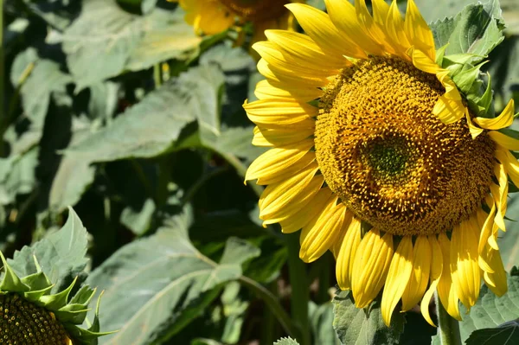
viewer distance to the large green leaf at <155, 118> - 1.299 m
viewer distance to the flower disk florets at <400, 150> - 0.843 m
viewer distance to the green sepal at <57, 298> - 0.802 m
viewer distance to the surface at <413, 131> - 0.823 m
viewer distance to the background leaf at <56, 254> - 0.890 m
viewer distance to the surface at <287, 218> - 0.889 m
